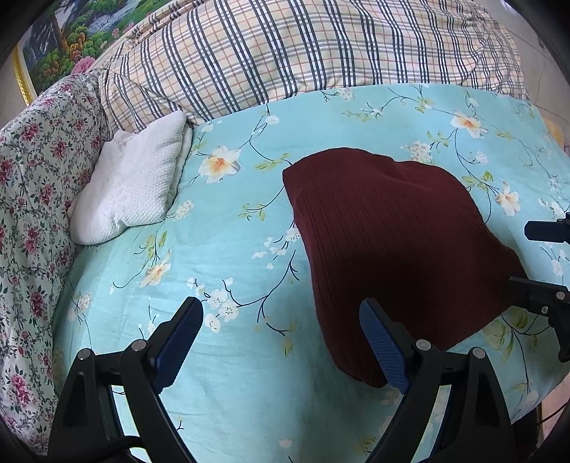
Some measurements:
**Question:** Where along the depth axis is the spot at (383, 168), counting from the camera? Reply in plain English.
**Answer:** It's about 0.246 meters away.

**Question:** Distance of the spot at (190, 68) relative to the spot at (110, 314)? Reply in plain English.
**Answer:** Estimated: 0.541 meters.

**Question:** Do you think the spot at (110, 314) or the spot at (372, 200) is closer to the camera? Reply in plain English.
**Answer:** Closer: the spot at (372, 200)

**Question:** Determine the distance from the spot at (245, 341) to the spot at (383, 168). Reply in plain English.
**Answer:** I'd say 0.257 meters.

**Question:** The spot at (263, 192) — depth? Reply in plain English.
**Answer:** About 0.341 meters.

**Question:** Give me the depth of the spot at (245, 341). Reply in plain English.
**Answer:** 0.211 meters or so.

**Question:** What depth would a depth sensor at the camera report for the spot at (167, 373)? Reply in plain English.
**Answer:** Somewhere near 0.065 meters.

